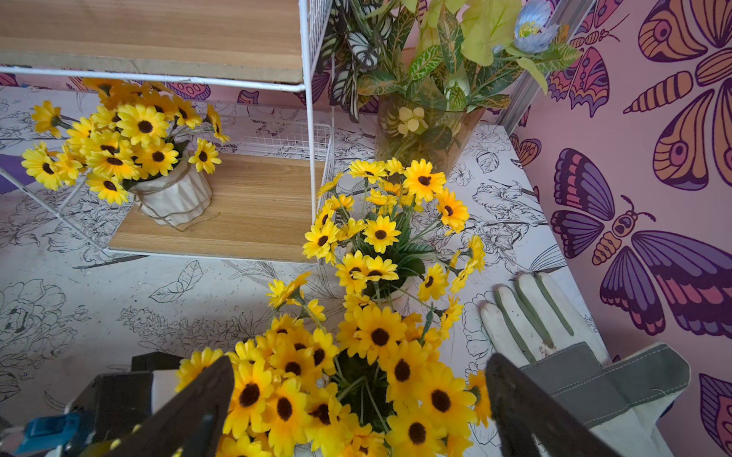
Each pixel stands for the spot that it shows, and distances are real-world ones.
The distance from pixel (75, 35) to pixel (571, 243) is 64 centimeters.
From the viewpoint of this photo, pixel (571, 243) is 45 centimeters away.
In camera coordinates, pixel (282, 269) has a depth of 37 centimeters.
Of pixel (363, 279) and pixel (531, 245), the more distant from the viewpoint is pixel (531, 245).
